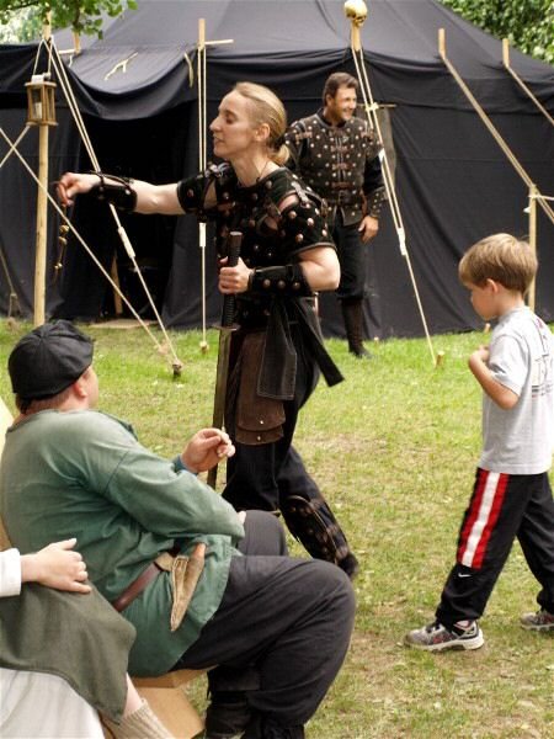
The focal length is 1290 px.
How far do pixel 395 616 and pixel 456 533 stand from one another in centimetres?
95

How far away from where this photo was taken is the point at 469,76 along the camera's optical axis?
10727 millimetres

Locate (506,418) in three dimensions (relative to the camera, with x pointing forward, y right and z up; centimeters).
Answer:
(383, 68, -14)

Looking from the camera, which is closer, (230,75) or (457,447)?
(457,447)

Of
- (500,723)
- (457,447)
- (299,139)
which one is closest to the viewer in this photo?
(500,723)

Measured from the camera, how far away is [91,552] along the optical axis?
282 cm

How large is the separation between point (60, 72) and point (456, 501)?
552 cm

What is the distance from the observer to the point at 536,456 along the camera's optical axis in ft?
12.6

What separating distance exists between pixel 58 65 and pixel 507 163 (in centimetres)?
400

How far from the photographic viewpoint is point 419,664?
3885mm

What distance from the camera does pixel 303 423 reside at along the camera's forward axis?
721cm

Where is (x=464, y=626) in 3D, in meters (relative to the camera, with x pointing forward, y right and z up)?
(3.96, 0.58, -0.79)

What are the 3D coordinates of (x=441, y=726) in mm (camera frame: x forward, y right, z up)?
(3465, 441, -956)

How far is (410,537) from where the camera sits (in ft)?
16.9

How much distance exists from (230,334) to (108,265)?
782 cm

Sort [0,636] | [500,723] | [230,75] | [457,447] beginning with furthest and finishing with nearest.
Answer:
[230,75] > [457,447] > [500,723] > [0,636]

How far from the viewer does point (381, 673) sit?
3.84 meters

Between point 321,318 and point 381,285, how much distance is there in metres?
0.55

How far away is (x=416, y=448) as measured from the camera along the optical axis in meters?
6.61

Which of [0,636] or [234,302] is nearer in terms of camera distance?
[0,636]

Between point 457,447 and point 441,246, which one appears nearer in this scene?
point 457,447

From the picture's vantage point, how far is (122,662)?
2682 millimetres

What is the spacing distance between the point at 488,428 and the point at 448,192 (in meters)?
7.21
